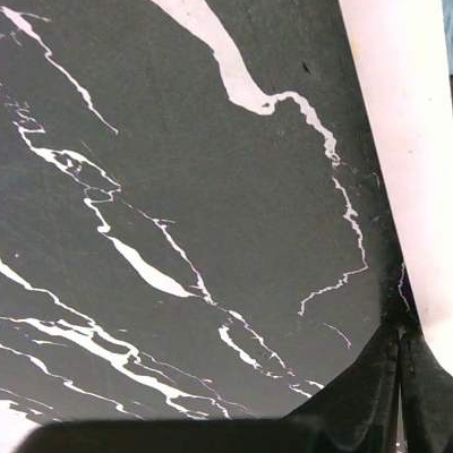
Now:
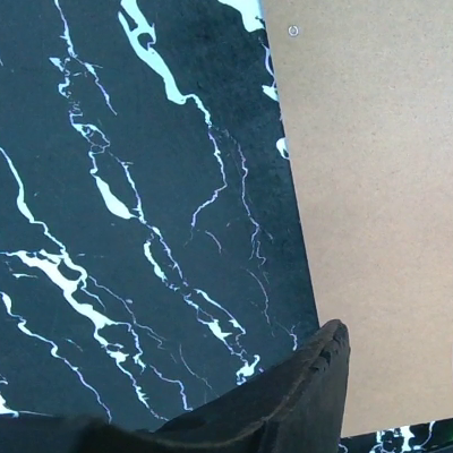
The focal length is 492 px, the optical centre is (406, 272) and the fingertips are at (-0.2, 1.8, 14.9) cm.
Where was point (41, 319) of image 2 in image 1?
[92, 382]
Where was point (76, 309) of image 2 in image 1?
[134, 379]
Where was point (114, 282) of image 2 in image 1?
[182, 361]
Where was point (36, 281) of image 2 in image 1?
[68, 349]
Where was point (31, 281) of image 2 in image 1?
[61, 349]
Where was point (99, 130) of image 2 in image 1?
[90, 162]
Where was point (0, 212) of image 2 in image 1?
out of view
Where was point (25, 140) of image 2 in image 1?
out of view
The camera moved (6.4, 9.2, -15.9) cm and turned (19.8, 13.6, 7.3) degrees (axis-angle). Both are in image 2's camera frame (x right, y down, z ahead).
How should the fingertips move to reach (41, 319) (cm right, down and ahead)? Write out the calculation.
Same point in image 1: (92, 382)
Lens distortion: small
Without the rotation = (92, 382) rotated by (-19.8, -13.6, -7.3) degrees = (-162, 713)
Disparity in y = 713 - 319 = 394 px
Pixels from centre = 713 - 272 = 441 px
Depth = (focal length · move down - pixels from centre · move ahead) / disparity = (492 · 9.2 - 441 · (-15.9)) / 394 = (4526.4 - (-7011.9)) / 394 = 11538.3 / 394 = 29.3 cm
Right of the camera ≈ -22.1 cm
Down from the camera ≈ 2.9 cm
From the fingertips = (right, down, depth) - fingertips = (-22.1, 2.9, 29.3) - (-0.2, 1.8, 14.9) = (-21.9, 1.1, 14.4) cm
Between the fingers? no
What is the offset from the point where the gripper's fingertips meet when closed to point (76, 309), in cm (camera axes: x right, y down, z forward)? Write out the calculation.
Same point in image 1: (134, 379)
Lens distortion: small
Without the rotation = (134, 379) rotated by (-19.8, -13.6, -7.3) degrees = (-87, 690)
Disparity in y = 690 - 309 = 381 px
Pixels from centre = 690 - 272 = 418 px
Depth = (focal length · move down - pixels from centre · move ahead) / disparity = (492 · 9.2 - 418 · (-15.9)) / 381 = (4526.4 - (-6646.2)) / 381 = 11172.6 / 381 = 29.3 cm
Right of the camera ≈ -19.9 cm
Down from the camera ≈ 2.3 cm
From the fingertips = (right, down, depth) - fingertips = (-19.9, 2.3, 29.3) - (-0.2, 1.8, 14.9) = (-19.7, 0.5, 14.4) cm
Between the fingers? no
